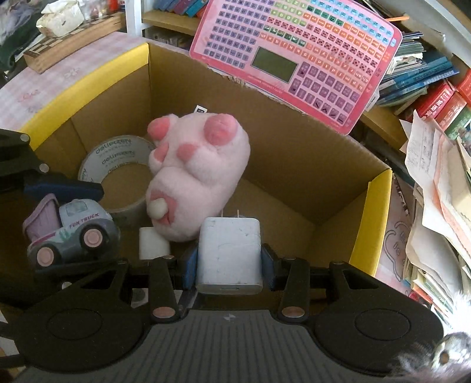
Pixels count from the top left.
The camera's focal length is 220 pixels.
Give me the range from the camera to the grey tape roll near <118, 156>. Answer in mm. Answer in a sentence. The camera sees the grey tape roll near <118, 156> at a depth of 216 mm.
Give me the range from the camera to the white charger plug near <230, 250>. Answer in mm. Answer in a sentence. The camera sees the white charger plug near <230, 250> at a depth of 132 mm.
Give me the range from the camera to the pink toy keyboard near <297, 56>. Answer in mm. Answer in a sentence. The camera sees the pink toy keyboard near <297, 56> at a depth of 280 mm.
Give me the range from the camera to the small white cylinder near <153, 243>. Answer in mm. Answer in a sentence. The camera sees the small white cylinder near <153, 243> at a depth of 173 mm.
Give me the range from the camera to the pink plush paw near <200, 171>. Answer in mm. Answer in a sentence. The camera sees the pink plush paw near <200, 171> at a depth of 146 mm.
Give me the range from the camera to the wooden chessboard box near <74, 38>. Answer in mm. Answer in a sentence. The camera sees the wooden chessboard box near <74, 38> at a depth of 320 mm.
